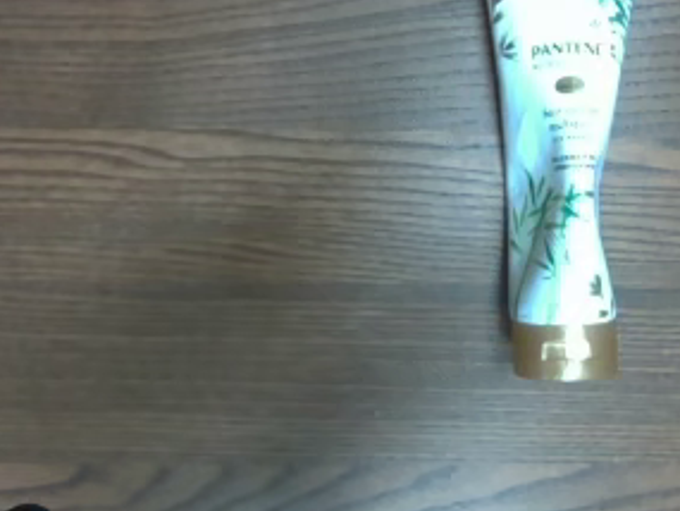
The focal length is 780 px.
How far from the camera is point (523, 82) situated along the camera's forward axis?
33.9 cm

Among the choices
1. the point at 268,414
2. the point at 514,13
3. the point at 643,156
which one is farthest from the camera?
the point at 268,414

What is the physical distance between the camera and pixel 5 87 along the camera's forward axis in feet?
1.264

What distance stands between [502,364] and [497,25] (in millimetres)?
161

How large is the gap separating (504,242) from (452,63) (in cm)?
8.9

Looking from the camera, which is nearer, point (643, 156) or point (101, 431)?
point (643, 156)

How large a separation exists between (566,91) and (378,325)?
14.2cm

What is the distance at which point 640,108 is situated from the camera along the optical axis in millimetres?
361

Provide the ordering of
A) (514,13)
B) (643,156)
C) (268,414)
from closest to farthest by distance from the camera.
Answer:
(514,13) → (643,156) → (268,414)

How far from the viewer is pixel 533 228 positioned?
0.341m

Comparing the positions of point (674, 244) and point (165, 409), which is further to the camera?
point (165, 409)

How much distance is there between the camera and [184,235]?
384 millimetres

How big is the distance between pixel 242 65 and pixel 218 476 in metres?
0.200

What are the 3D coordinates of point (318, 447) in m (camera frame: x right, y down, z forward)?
(-0.009, 0.096, 0.388)

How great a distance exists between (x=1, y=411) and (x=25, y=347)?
34mm

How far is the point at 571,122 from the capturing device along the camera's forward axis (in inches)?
12.95

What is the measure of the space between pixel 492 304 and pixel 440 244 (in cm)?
3.9

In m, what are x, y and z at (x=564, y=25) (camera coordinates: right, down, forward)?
(0.098, -0.101, 0.331)

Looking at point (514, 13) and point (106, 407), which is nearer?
point (514, 13)

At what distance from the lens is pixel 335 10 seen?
14.56 inches

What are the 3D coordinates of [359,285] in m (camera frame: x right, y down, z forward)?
(0.011, 0.015, 0.380)

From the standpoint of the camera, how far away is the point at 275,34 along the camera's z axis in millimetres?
373

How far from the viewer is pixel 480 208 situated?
0.372 metres
